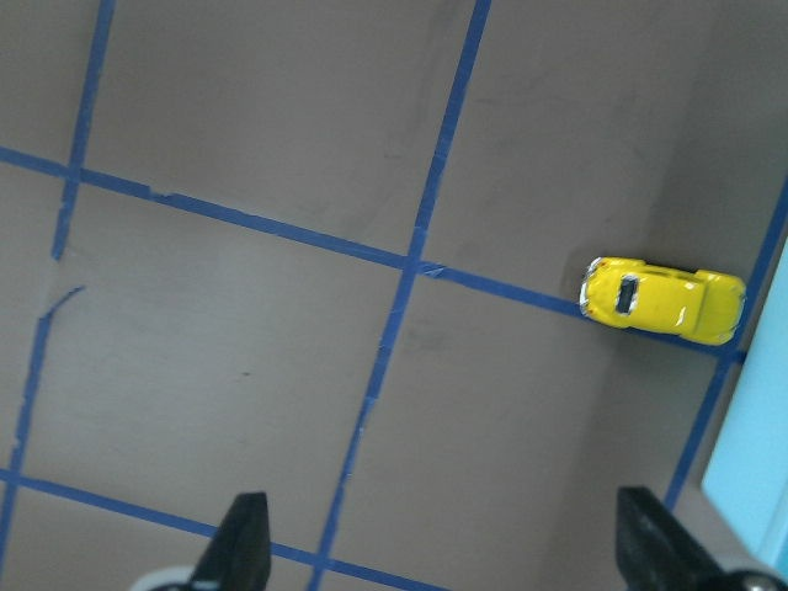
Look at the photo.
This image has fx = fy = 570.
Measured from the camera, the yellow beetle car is 37 cm away.
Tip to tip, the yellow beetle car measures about 10 cm.
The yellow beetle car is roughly 4 cm across.
